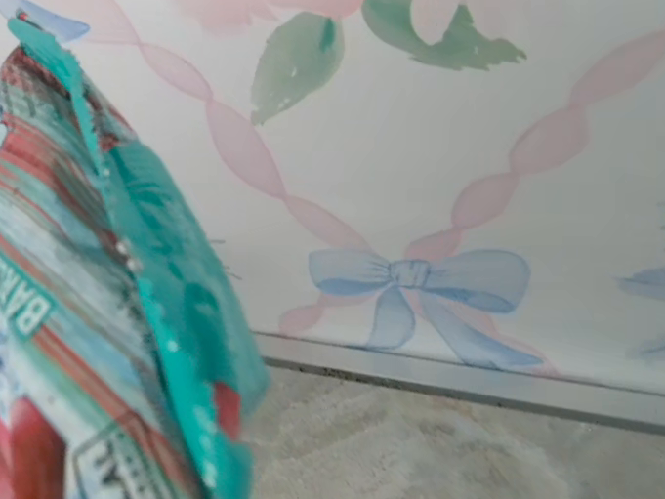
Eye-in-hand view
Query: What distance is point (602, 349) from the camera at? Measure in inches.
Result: roughly 23 inches
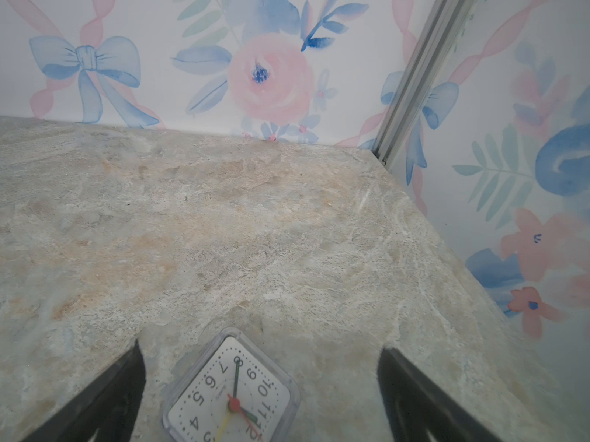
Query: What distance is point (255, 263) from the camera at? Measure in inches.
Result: roughly 9 inches
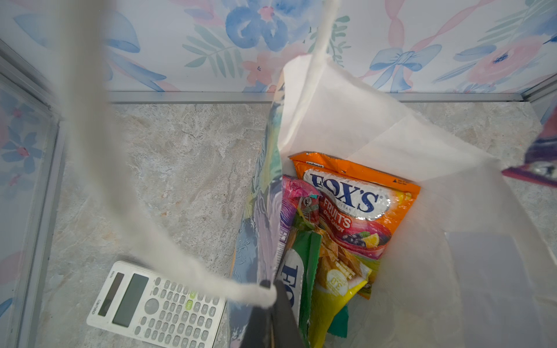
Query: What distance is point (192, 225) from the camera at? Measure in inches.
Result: roughly 13 inches
